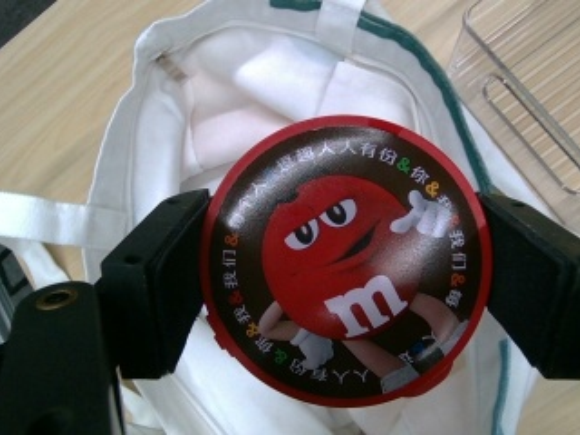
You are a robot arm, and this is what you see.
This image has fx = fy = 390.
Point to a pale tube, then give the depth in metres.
No pale tube in this image

distance from camera to the white tote bag at column 240, row 100?
0.289 metres

Determine whether the round candy tin at column 345, row 261 is positioned farther from the camera than the spot at pixel column 8, row 69. Write 1 for yes and 0 for no.
0

